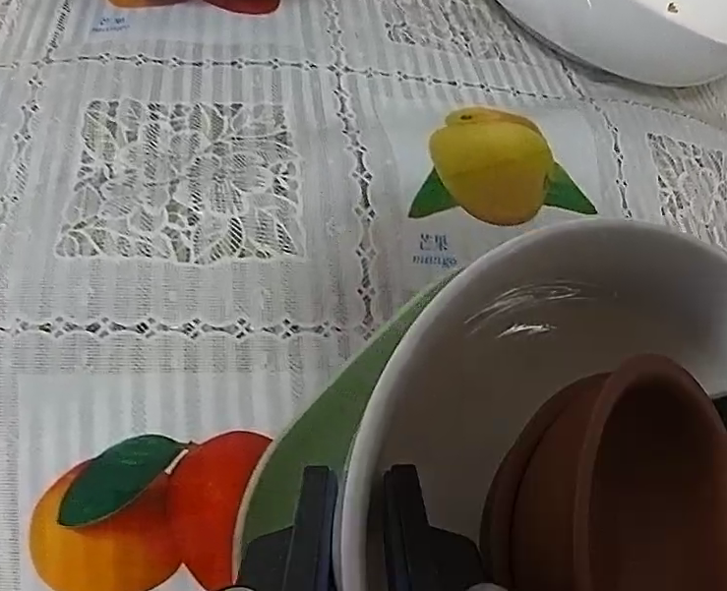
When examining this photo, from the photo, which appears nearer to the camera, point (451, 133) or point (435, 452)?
point (435, 452)

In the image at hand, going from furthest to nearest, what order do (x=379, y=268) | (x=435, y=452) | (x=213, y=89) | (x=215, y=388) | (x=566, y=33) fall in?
(x=566, y=33) → (x=213, y=89) → (x=379, y=268) → (x=215, y=388) → (x=435, y=452)

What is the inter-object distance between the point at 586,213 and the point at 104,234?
185 millimetres

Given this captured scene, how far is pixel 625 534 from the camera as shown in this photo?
119 mm

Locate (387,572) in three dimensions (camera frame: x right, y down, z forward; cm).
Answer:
(0.4, 4.2, 8.5)

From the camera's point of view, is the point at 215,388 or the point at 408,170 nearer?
the point at 215,388

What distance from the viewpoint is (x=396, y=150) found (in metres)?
0.22

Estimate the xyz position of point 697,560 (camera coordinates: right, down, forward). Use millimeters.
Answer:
(74, 57, 110)

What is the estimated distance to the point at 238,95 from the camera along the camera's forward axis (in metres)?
0.22

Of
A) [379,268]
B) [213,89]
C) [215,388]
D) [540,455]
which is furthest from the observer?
[213,89]

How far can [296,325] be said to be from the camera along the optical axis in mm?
186

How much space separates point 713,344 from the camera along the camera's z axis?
130mm

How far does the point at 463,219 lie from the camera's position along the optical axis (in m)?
0.22

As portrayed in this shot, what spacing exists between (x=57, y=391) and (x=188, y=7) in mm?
178

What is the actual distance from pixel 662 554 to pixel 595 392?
0.05 meters

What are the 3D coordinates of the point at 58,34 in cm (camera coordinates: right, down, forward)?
(-12.9, -11.3, 21.8)

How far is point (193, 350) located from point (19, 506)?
0.229 feet

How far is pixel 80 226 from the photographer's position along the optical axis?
0.598ft

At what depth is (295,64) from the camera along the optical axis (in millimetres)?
237

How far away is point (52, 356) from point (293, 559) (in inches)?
4.53

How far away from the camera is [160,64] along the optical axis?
0.22m

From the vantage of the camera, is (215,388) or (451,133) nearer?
(215,388)

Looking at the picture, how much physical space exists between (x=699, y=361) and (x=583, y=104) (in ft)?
0.56
